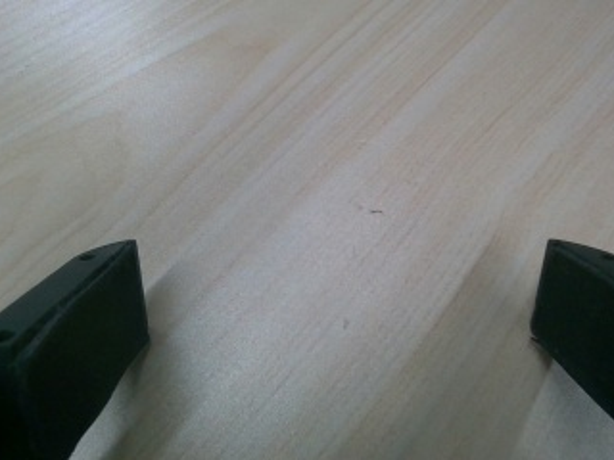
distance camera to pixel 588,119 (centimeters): 13.2
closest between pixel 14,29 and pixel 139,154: pixel 139,154
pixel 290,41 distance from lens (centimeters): 14.5
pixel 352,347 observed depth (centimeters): 9.8
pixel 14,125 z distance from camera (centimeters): 12.5
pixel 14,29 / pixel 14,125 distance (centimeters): 4.6
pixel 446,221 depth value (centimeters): 11.4
